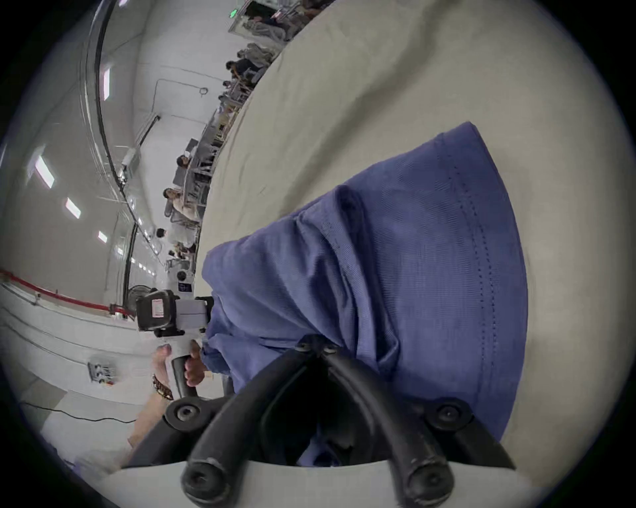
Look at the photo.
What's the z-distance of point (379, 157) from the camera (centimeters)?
10.7
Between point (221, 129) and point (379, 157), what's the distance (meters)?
5.999
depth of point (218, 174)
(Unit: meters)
0.861
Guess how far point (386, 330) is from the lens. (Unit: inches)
3.3
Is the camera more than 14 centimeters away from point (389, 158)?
no
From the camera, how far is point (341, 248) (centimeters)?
9.5
